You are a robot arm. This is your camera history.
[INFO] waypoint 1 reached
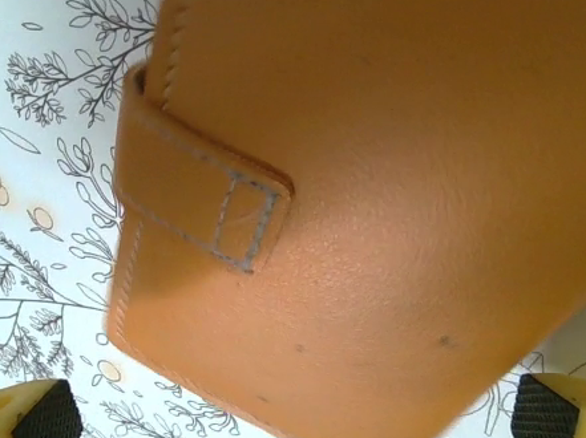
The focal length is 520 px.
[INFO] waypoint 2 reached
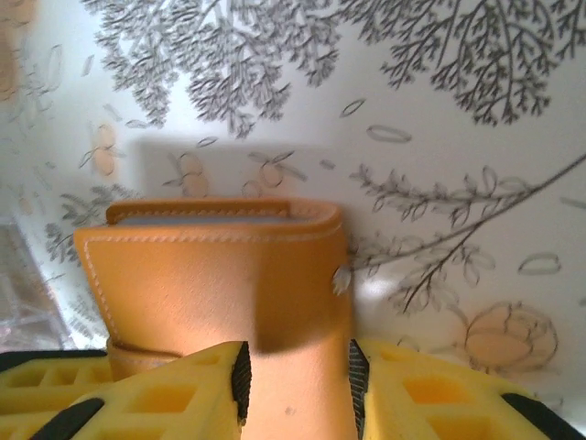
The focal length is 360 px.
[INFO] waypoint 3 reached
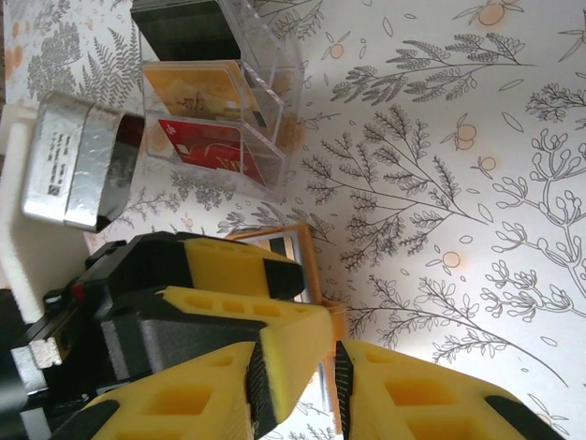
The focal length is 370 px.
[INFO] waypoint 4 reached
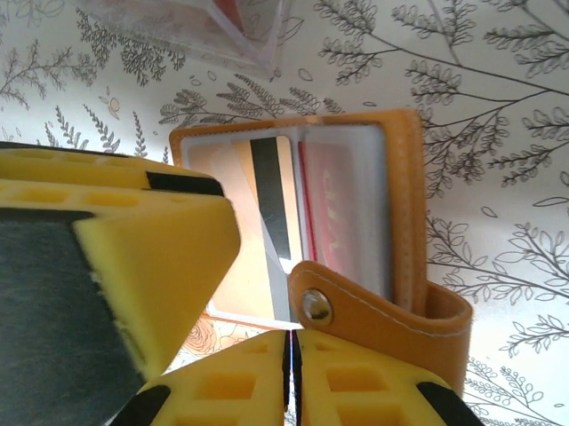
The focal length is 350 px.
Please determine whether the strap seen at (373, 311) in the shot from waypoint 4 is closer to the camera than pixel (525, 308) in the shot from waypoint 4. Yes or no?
yes
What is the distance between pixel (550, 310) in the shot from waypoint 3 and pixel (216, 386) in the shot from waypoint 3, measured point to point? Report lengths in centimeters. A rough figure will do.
18 centimetres
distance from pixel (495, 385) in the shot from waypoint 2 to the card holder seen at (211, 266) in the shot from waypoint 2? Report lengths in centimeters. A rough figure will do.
7 centimetres
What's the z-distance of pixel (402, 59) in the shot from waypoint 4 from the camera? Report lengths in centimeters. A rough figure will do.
12 centimetres
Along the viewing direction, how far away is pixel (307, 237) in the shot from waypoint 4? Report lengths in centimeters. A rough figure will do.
14 centimetres
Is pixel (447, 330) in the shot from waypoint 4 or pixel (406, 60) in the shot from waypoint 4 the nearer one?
pixel (447, 330) in the shot from waypoint 4
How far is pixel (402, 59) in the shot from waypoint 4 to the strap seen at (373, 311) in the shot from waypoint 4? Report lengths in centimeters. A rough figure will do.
9 centimetres
